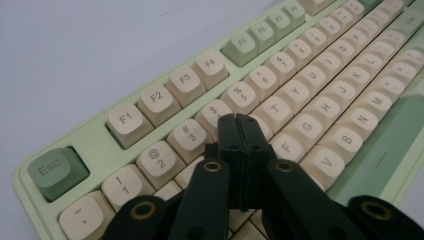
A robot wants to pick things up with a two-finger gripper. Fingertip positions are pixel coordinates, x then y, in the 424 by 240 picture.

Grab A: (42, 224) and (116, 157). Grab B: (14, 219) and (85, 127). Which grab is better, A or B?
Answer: B

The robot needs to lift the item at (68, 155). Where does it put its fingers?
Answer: [[13, 204], [99, 145]]

